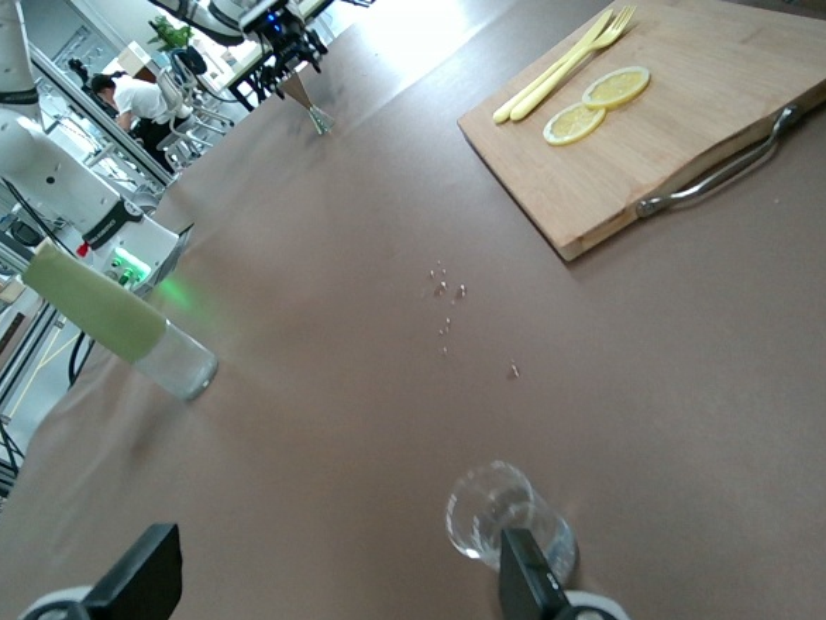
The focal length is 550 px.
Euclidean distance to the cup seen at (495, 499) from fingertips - 191 millimetres.
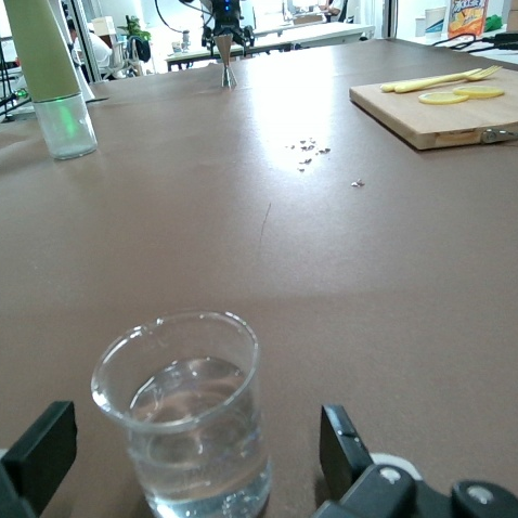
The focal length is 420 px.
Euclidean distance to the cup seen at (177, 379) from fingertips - 28 millimetres.
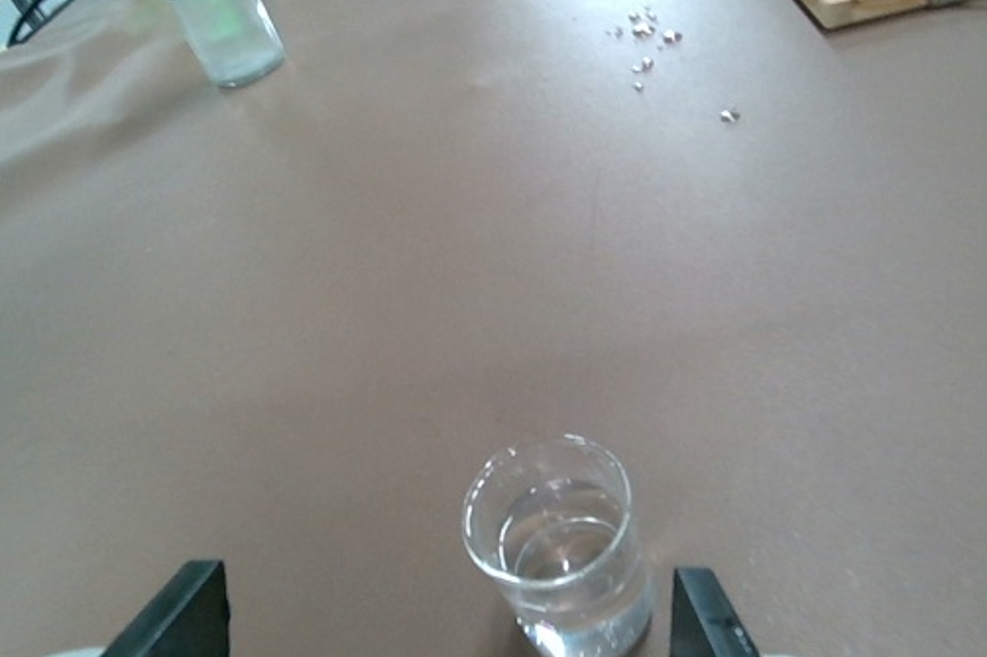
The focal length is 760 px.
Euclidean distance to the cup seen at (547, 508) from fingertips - 117 millimetres.
